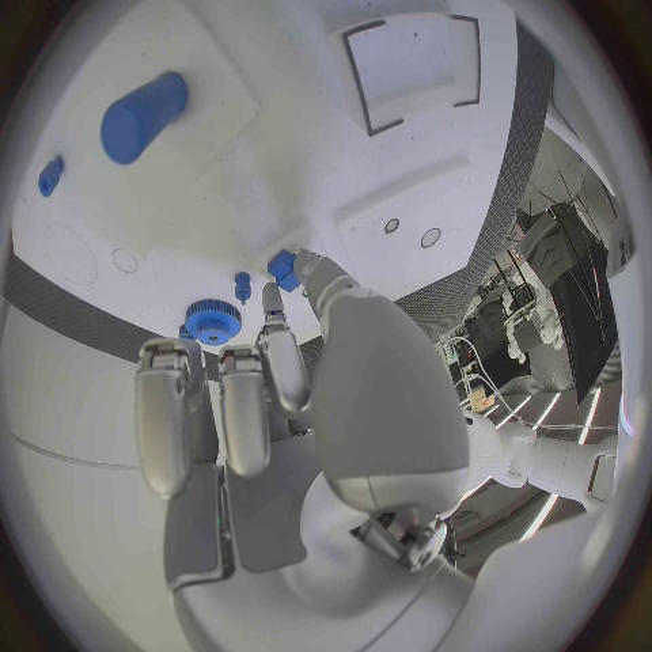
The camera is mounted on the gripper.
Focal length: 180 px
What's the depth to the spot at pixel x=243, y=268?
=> 146 mm
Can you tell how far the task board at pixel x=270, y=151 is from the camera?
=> 82 mm
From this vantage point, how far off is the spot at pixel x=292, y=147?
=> 83 mm
